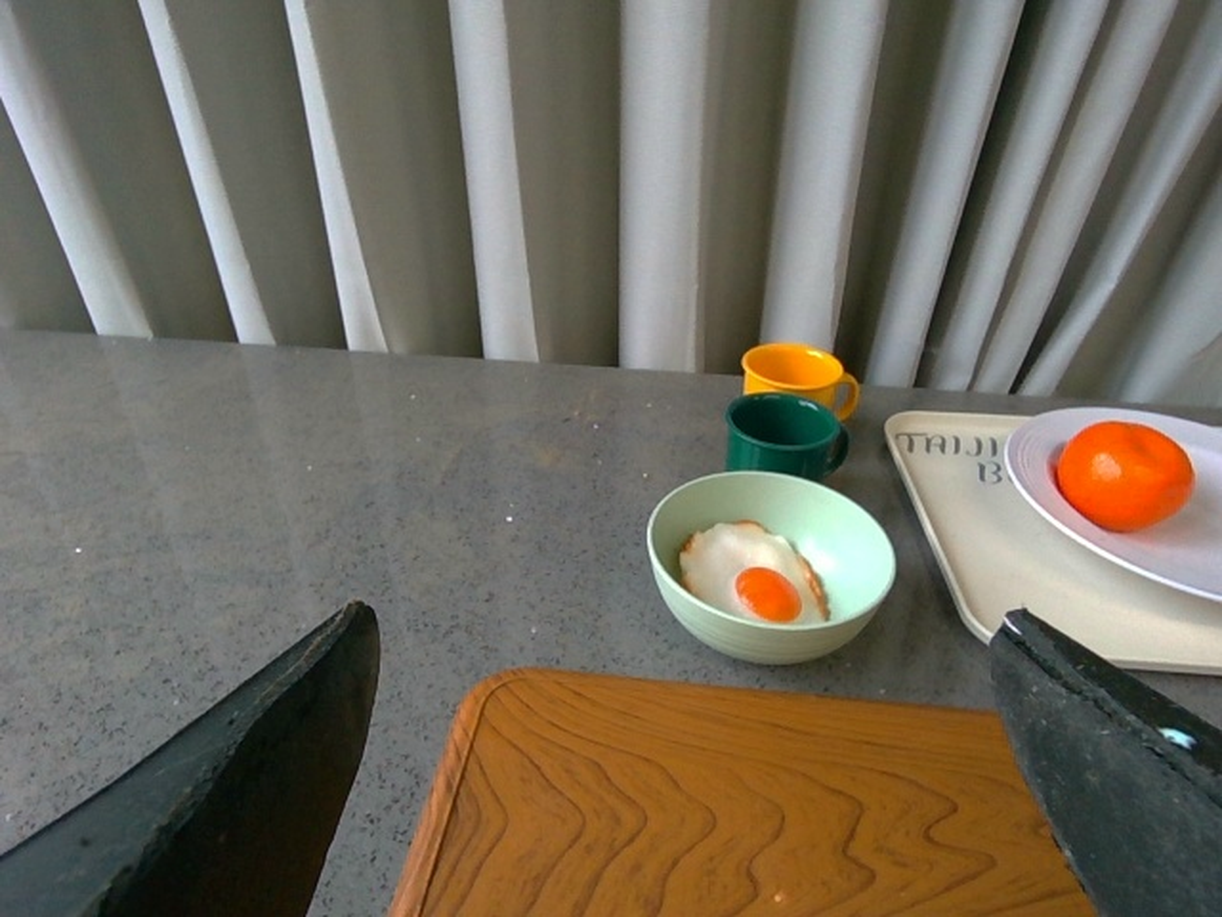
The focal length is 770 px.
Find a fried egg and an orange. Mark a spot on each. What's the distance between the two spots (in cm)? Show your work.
Fried egg: at (739, 568), depth ≈ 42.2 cm
Orange: at (1127, 476), depth ≈ 46.7 cm
Gap across the image ≈ 25.3 cm
Depth gap = 46.7 - 42.2 = 4.5 cm
Straight-line distance = sqrt(gap across the image^2 + depth gap^2) = sqrt(25.3^2 + 4.5^2) = 25.7 cm
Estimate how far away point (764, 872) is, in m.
0.293
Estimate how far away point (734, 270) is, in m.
0.663
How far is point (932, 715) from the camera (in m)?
0.358
